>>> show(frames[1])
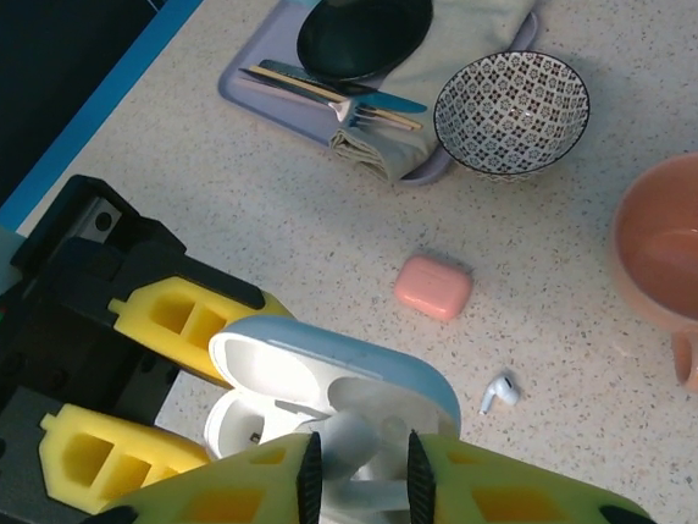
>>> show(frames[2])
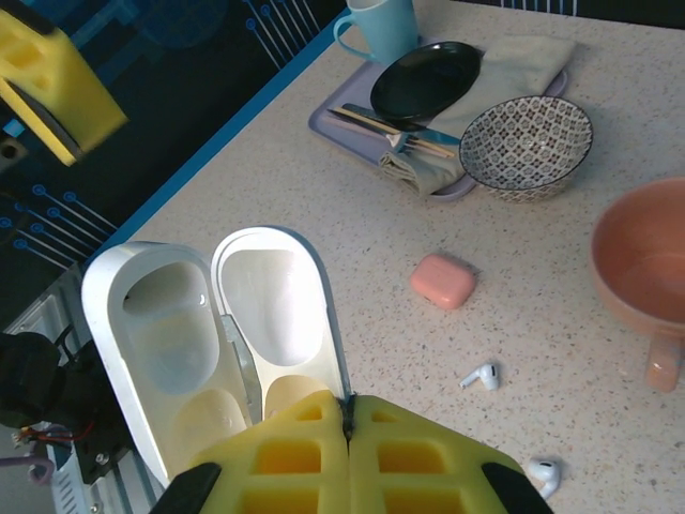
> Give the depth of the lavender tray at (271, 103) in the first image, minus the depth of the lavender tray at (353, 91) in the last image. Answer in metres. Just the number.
-0.103
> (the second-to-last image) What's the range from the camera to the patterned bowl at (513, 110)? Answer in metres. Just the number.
0.423
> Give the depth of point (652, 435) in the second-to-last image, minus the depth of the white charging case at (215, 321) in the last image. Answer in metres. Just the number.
0.228
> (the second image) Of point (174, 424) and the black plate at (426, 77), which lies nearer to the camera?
point (174, 424)
